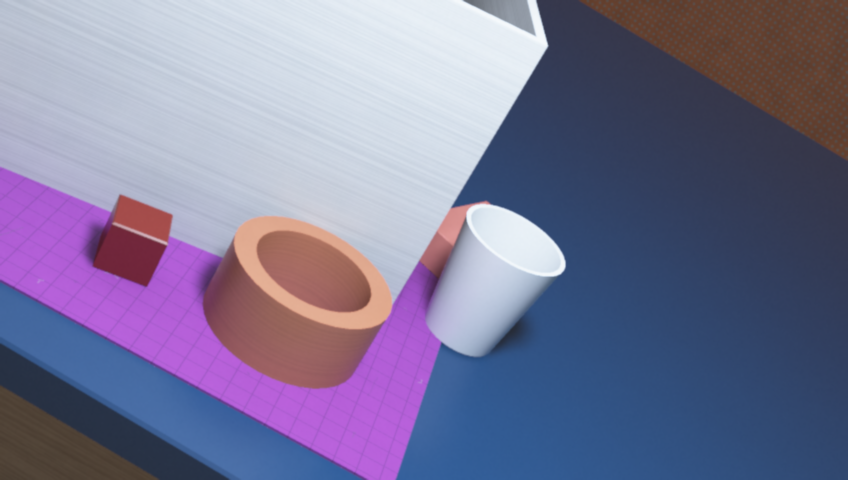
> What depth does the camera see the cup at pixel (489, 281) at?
893 mm
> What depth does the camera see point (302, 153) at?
846 mm
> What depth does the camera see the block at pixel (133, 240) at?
798 mm
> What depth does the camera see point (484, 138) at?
844 mm
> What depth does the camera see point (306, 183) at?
856 mm
